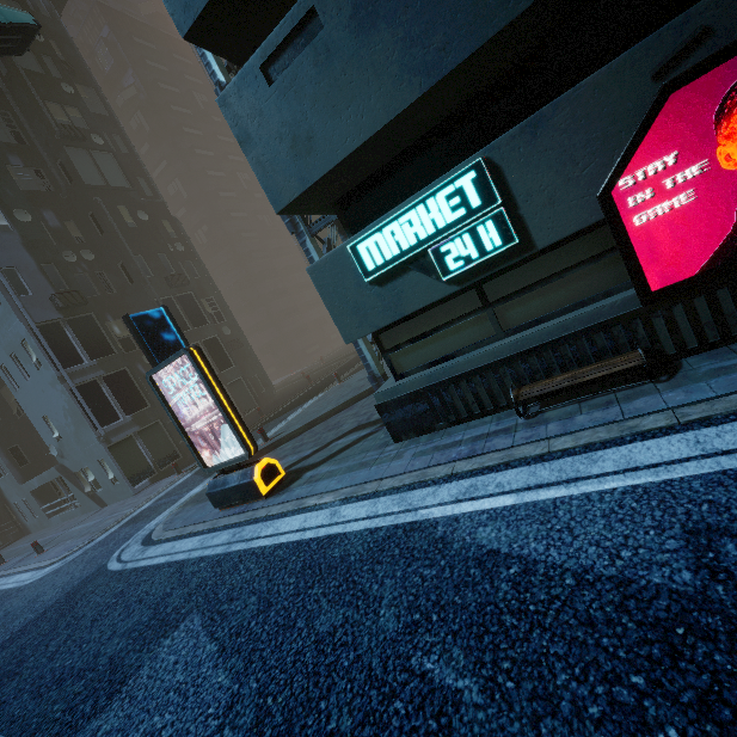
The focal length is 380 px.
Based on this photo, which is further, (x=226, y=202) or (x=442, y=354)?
(x=226, y=202)

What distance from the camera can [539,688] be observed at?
224 cm

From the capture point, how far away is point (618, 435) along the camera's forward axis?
4.03 meters

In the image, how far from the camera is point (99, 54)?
4774cm

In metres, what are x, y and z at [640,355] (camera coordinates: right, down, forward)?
(3.28, -0.16, 4.58)

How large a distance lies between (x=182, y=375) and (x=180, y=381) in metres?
0.20

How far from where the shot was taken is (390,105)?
17.0ft

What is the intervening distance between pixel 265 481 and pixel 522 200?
264 inches

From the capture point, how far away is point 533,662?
2.39 meters

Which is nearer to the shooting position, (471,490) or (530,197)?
(471,490)

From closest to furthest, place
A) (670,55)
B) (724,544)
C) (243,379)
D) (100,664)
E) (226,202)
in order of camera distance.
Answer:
1. (724,544)
2. (670,55)
3. (100,664)
4. (243,379)
5. (226,202)

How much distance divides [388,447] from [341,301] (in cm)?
276

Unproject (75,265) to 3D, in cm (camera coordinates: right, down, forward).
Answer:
(-1531, -538, 2005)

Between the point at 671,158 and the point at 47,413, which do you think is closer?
the point at 671,158

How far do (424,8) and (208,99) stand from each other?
217 ft

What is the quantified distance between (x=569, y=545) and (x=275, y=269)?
184ft

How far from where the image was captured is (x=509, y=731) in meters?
2.11

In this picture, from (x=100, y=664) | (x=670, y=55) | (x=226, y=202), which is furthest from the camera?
(x=226, y=202)

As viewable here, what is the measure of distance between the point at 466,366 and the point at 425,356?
0.84m

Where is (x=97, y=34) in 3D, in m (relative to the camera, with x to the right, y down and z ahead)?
(-33.93, -41.88, 47.80)

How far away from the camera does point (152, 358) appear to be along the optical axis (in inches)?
431

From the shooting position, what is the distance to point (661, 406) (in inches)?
160

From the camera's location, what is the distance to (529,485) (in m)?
4.02
